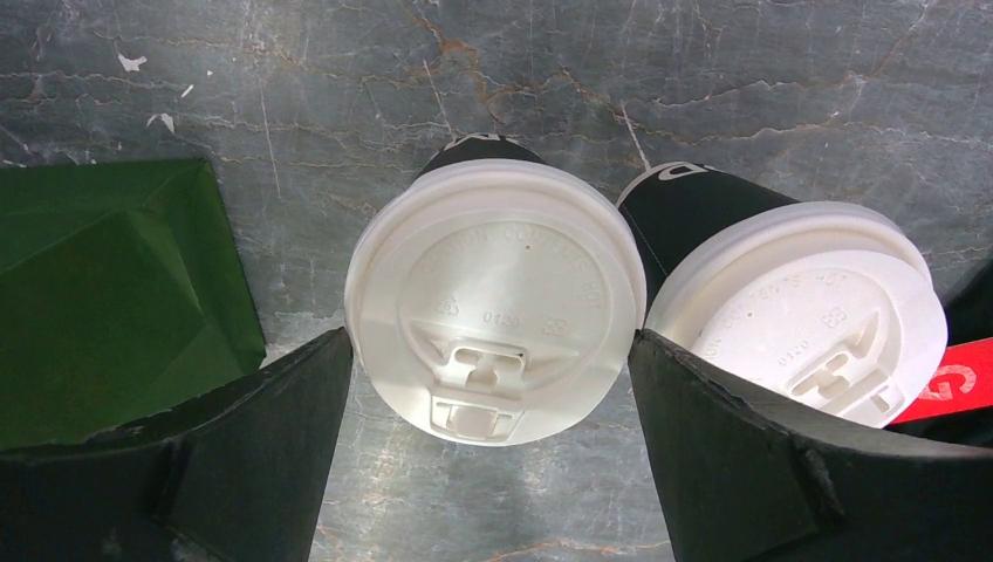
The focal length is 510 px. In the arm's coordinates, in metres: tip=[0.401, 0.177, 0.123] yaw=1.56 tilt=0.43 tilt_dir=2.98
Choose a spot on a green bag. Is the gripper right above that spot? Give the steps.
Green bag: pixel (132, 330)
Going straight down, the gripper lands at: (488, 339)
Offset right in the image ≈ -0.118 m
Offset up in the image ≈ -0.007 m
Image right, in the arm's axes = (cos(yaw), sin(yaw)) = (cos(1.56), sin(1.56)) = (0.011, 1.000)
Image up, in the arm's axes = (-sin(yaw), cos(yaw)) = (-1.000, 0.011)
Move = offset right * image right + offset up * image up = -0.118 * (0.011, 1.000) + (-0.007) * (-1.000, 0.011) = (0.006, -0.118) m
Target = tip + move = (0.401, 0.177) + (0.006, -0.118) = (0.407, 0.059) m
Distance to move = sqrt(0.006^2 + (-0.118)^2) = 0.118 m
Lined up (within 0.02 m)? 0.118 >= 0.02, so no
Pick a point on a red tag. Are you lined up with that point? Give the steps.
Red tag: pixel (957, 392)
Going straight down, the gripper lands at: (488, 339)
Offset right in the image ≈ 0.273 m
Offset up in the image ≈ -0.102 m
Image right, in the arm's axes = (cos(yaw), sin(yaw)) = (cos(1.56), sin(1.56)) = (0.011, 1.000)
Image up, in the arm's axes = (-sin(yaw), cos(yaw)) = (-1.000, 0.011)
Move = offset right * image right + offset up * image up = 0.273 * (0.011, 1.000) + (-0.102) * (-1.000, 0.011) = (0.105, 0.272) m
Target = tip + move = (0.401, 0.177) + (0.105, 0.272) = (0.506, 0.449) m
Distance to move = sqrt(0.105^2 + 0.272^2) = 0.292 m
Lined up (within 0.02 m)? 0.292 >= 0.02, so no
